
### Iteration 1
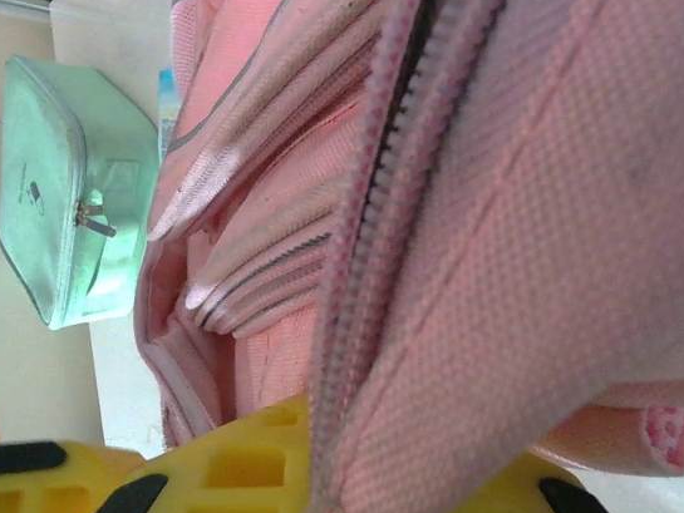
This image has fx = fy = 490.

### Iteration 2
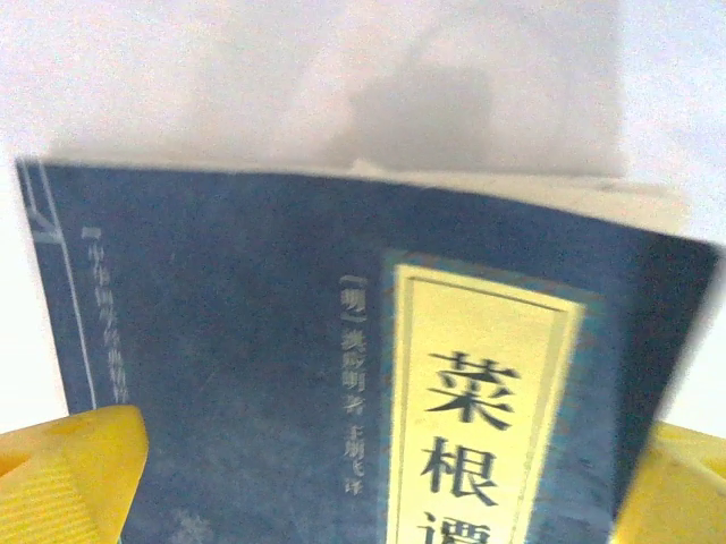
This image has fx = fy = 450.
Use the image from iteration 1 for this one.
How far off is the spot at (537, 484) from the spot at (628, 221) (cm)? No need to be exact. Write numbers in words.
Four centimetres

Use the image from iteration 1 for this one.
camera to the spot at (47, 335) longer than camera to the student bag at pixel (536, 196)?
Yes

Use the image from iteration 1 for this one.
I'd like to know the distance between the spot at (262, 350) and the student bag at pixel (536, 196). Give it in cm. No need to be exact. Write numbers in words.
Seven centimetres

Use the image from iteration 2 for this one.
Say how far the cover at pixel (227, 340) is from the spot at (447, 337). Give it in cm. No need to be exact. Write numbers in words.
Five centimetres

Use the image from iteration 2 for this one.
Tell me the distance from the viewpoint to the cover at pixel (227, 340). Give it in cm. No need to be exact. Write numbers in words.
Nine centimetres

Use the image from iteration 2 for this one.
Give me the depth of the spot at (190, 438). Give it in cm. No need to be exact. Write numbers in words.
Eleven centimetres

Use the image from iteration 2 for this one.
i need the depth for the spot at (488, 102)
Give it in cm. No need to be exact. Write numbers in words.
Nine centimetres

